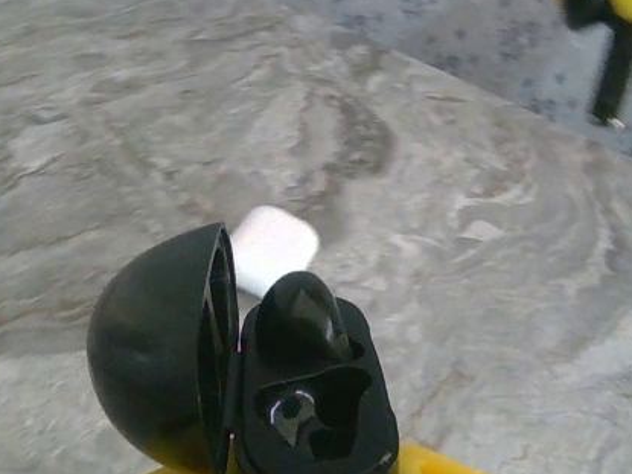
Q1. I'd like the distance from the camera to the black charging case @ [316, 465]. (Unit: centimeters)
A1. 6.6

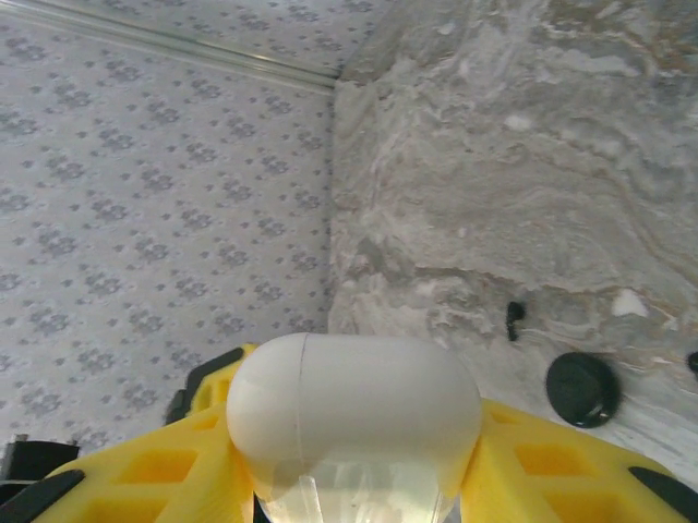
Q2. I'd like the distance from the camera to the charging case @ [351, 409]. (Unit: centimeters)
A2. 7.2

